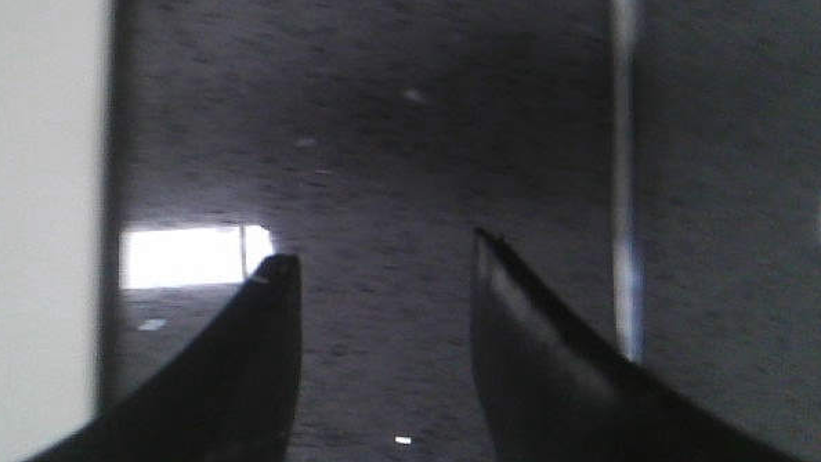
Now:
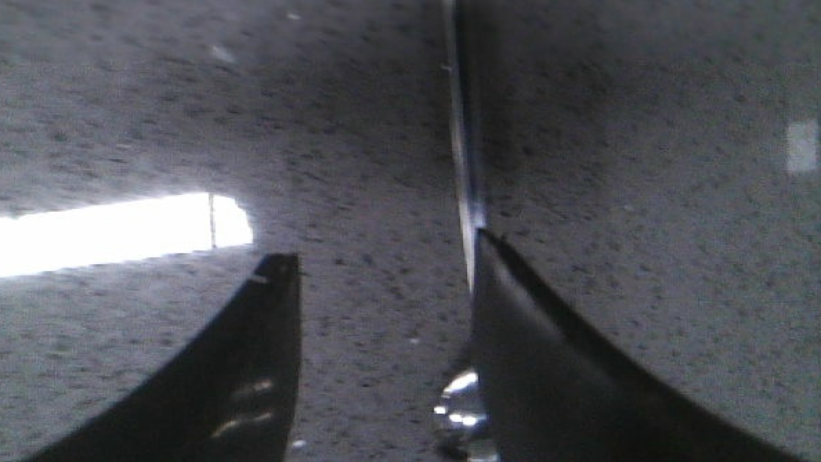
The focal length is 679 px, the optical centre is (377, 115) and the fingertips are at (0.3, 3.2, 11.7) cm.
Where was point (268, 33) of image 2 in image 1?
[457, 80]
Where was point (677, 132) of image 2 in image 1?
out of view
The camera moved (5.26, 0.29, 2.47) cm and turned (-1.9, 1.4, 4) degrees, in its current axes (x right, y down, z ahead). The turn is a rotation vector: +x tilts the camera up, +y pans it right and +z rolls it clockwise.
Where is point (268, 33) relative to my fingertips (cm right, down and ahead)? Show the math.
Match in image 1: (457, 80)
Lens distortion: small
Corrected for the turn = (457, 80) rotated by (1.9, -1.4, -4) degrees = (437, 53)
Parallax in x = 437 − 268 = 169 px
Pixels from centre = 437 − 377 = 60 px
Depth = (focal length × move right − pixels from centre × move ahead) ÷ parallax = (679 × 5.26 − 60 × 2.47) ÷ 169 = (3571.54 − 148.2) ÷ 169 = 3423.34 ÷ 169 = 20.3 cm
Right of the camera = (x − centre x) × depth ÷ focal length = (268 − 377) × 20.3 ÷ 679 = -3.3 cm
Down from the camera = (y − centre y) × depth ÷ focal length = (33 − 115) × 20.3 ÷ 679 = -2.5 cm
Offset = (right, down, depth) − fingertips = (-3.3, -2.5, 20.3) − (0.3, 3.2, 11.7) = (-3.6, -5.7, 8.6) cm
Between the fingers? no
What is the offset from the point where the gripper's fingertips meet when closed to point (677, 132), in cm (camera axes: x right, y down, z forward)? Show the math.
Match in image 1: out of view, so can't triangulate
Estimated depth ≈ 22.3 cm
Right of the camera = (x − centre x) × depth ÷ focal length = (677 − 377) × 22.3 ÷ 679 = 9.9 cm
Down from the camera = (y − centre y) × depth ÷ focal length = (132 − 115) × 22.3 ÷ 679 = 0.6 cm
Offset = (right, down, depth) − fingertips = (9.9, 0.6, 22.3) − (0.3, 3.2, 11.7) = (9.6, -2.6, 10.6) cm
Between the fingers? no
